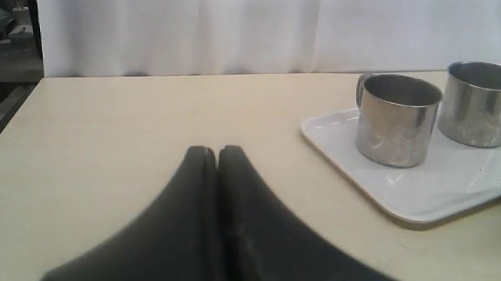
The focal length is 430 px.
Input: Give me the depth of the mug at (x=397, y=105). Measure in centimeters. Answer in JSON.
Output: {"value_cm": 43.9}
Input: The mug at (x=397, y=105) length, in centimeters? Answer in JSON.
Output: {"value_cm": 10.6}
